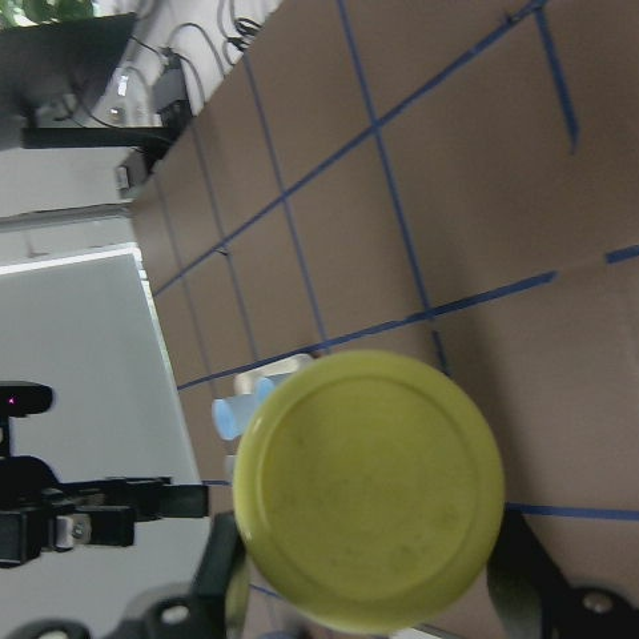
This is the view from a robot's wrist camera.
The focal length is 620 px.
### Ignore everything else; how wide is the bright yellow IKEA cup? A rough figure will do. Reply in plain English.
Approximately 58mm.

